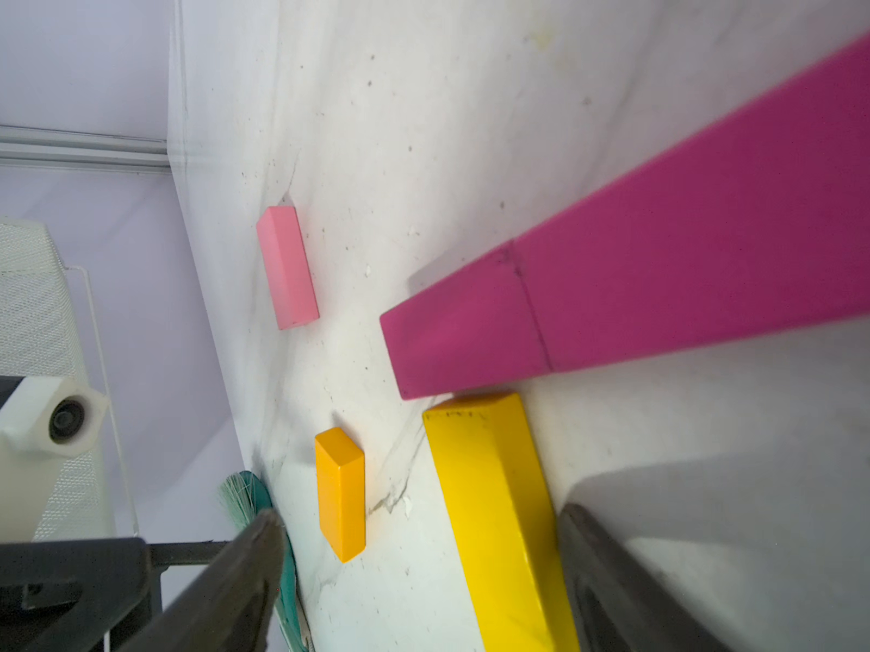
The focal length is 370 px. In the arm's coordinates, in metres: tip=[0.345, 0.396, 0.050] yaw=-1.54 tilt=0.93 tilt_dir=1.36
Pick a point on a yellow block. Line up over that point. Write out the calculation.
Yellow block: at (496, 508)
Spot straight below the gripper: (471, 495)
Offset right in the picture ≈ 0.009 m
Offset up in the picture ≈ 0.002 m
Picture right, in the arm's axes = (cos(yaw), sin(yaw)) = (cos(-1.54), sin(-1.54)) = (0.031, -1.000)
Picture up, in the arm's axes = (-sin(yaw), cos(yaw)) = (1.000, 0.031)
Move = offset right × picture right + offset up × picture up = 0.009 × (0.031, -1.000) + 0.002 × (1.000, 0.031) = (0.002, -0.009) m
Goal = tip + move = (0.345, 0.396) + (0.002, -0.009) = (0.347, 0.387) m
Length of the move = √(0.002² + (-0.009)²) = 0.009 m
Lined up already (within 0.02 m)? 0.009 < 0.02, so yes
